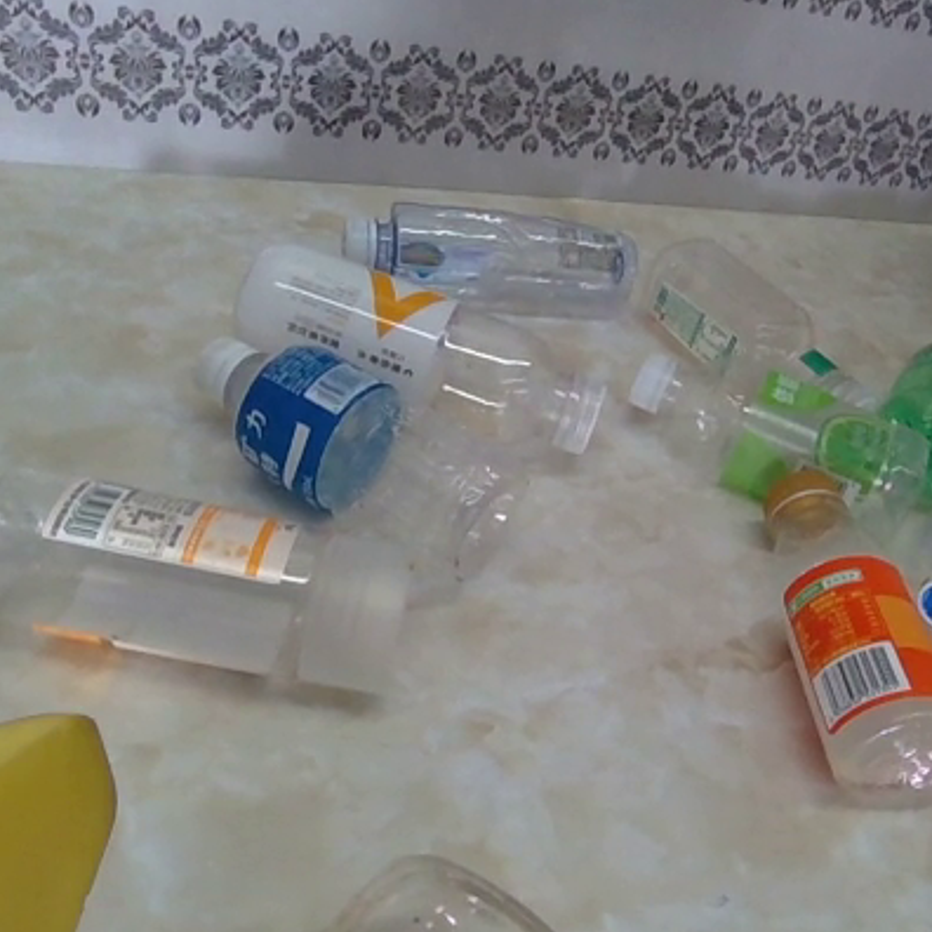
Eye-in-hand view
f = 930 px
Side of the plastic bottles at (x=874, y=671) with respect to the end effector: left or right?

right

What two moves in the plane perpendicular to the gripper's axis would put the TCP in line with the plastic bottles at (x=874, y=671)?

right by 12.0 centimeters and down by 17.4 centimeters

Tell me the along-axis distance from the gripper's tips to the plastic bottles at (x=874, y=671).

21.8 centimeters

